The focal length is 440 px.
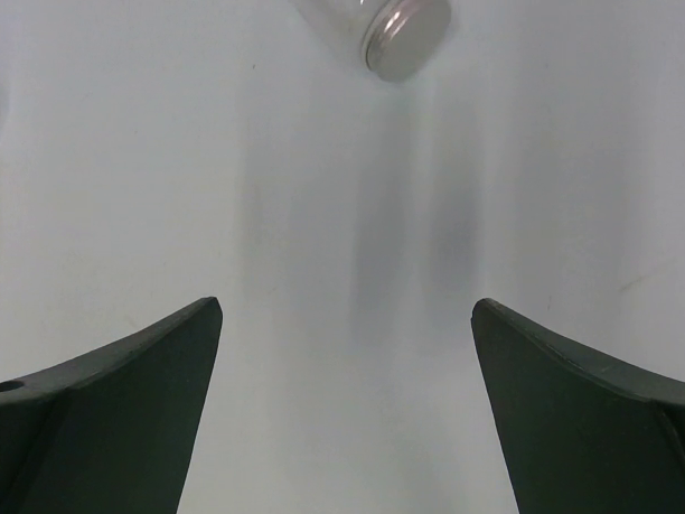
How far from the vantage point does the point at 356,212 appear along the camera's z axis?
0.286 m

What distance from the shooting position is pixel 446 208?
0.886 feet

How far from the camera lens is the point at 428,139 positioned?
0.274 m

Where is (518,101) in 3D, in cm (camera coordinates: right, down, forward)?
(10.6, -9.3, 26.0)

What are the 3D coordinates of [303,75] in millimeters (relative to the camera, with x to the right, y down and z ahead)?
(-26, -124, 299)

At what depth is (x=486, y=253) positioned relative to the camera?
0.863 feet

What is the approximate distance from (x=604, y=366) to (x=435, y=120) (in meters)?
0.215

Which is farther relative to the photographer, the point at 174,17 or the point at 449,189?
the point at 174,17

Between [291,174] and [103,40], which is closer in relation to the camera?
[291,174]

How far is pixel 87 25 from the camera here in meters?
0.352

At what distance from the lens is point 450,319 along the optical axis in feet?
0.879

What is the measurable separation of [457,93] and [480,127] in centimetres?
2.6

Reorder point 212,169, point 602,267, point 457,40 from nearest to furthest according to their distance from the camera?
1. point 602,267
2. point 457,40
3. point 212,169

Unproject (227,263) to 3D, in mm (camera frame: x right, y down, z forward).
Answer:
(-81, 5, 312)

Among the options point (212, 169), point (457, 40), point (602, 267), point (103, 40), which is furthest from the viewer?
point (103, 40)

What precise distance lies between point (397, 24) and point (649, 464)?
0.225m

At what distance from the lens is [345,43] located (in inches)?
11.32

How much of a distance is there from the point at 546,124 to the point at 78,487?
0.272 metres

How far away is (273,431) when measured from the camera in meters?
0.299

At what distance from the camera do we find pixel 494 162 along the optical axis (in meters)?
0.263

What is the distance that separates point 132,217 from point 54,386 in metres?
0.285

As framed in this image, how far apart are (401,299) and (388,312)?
1.2 cm

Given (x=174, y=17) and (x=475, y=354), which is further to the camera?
(x=174, y=17)
